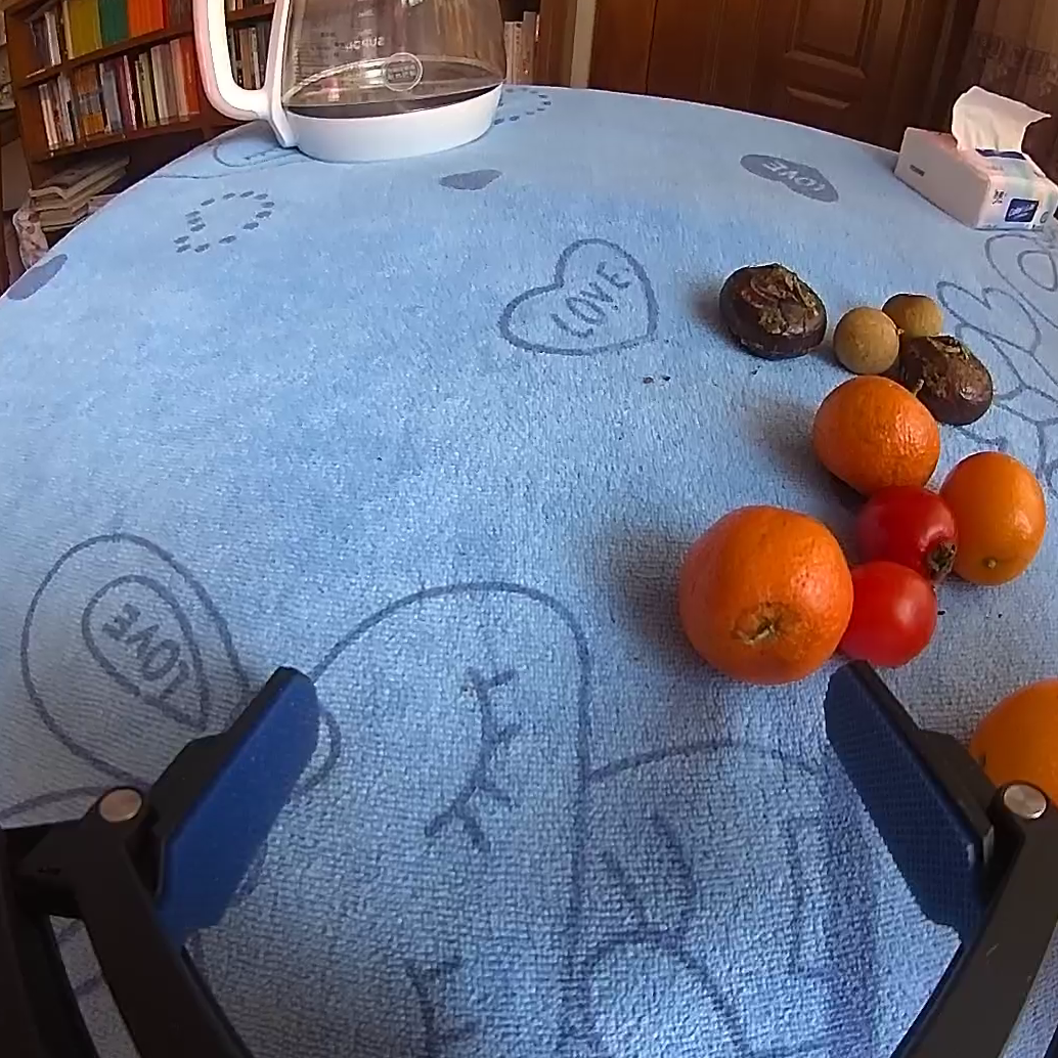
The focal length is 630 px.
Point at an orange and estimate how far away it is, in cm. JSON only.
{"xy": [767, 591], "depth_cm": 11.7}
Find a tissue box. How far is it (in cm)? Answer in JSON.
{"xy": [995, 189], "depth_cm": 33.7}
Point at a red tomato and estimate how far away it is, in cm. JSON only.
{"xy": [904, 527], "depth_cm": 14.6}
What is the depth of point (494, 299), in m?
0.229
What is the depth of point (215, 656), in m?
0.126
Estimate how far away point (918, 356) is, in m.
0.208
